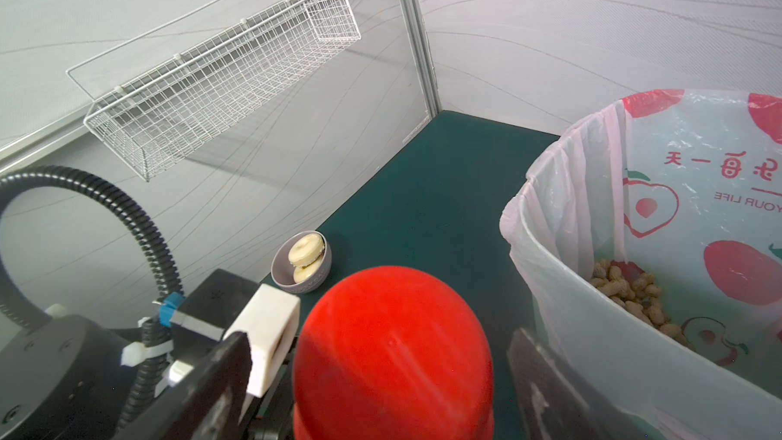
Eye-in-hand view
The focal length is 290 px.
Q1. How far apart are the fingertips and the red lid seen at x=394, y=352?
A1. Close to 0.3 in.

